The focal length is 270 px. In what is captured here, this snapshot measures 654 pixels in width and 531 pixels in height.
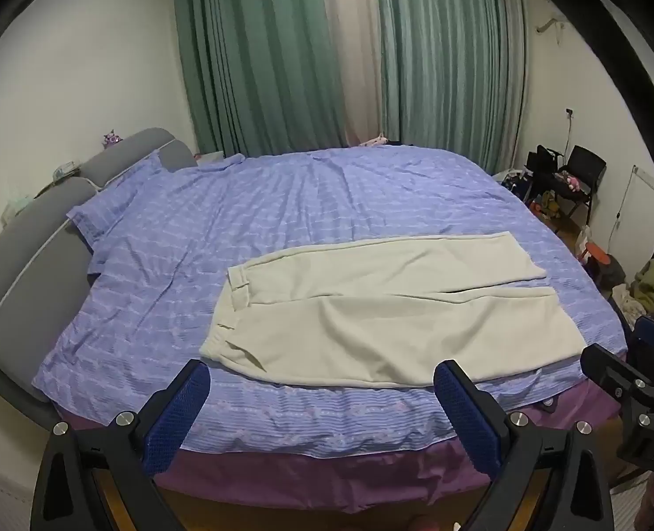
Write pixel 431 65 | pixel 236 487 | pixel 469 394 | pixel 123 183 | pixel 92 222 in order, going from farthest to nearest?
pixel 431 65, pixel 123 183, pixel 92 222, pixel 236 487, pixel 469 394

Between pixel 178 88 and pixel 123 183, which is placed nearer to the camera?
pixel 123 183

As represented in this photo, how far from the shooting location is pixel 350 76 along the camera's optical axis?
1.906 m

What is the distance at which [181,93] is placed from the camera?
192.0 cm

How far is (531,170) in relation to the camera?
1.971 meters

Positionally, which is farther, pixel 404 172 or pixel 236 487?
pixel 404 172

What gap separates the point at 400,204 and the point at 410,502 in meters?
0.928

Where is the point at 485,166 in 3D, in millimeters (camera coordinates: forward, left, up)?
(2386, -1680, 1072)

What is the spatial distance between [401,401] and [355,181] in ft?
2.991

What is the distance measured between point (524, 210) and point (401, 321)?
0.952 meters

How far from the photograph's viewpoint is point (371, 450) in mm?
389

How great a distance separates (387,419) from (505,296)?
1.401 feet

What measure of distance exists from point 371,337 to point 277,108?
2280 millimetres

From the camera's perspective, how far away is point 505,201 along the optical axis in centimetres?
102.8

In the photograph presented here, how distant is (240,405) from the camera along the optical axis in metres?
0.435

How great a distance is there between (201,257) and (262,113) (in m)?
1.903

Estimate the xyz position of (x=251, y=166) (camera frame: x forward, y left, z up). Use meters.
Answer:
(1.465, 0.434, 0.580)

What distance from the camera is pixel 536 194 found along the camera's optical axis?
202.0cm

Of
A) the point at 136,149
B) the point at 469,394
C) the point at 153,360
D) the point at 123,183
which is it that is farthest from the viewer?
the point at 136,149

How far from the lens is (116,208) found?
0.874 meters

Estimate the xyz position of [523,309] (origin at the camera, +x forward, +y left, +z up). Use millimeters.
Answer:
(543, -493, -99)

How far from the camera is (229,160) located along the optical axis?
1.560 m
